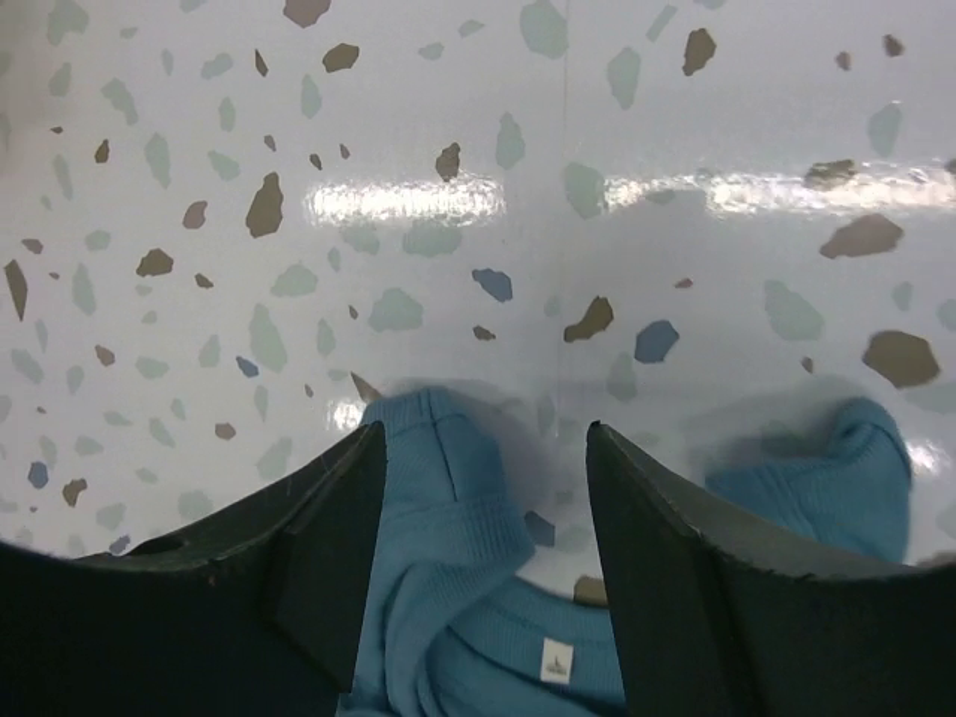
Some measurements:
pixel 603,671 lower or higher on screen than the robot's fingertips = Lower.
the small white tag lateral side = Right.
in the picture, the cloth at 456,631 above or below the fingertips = Below.
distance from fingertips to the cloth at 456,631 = 12.0 cm.
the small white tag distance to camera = 22.6 cm.
